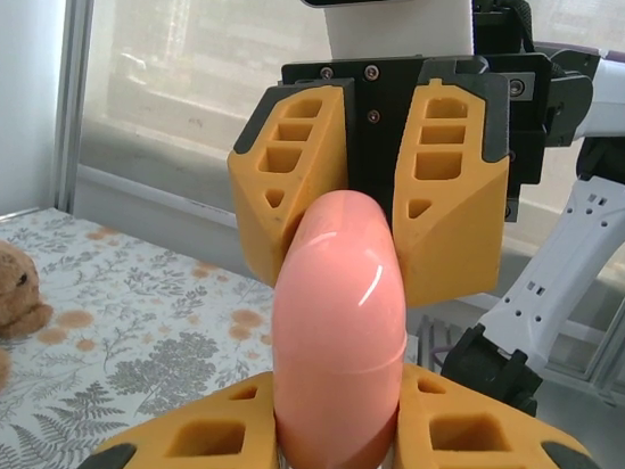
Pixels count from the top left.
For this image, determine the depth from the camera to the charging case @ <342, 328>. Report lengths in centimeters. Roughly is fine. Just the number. 6
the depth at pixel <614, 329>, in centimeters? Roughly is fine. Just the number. 71
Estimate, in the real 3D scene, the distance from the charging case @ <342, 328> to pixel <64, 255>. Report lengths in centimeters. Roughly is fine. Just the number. 74
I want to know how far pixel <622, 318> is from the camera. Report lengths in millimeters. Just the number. 705
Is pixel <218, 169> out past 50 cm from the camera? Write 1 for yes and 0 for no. 1
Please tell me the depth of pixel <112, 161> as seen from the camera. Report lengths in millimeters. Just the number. 919
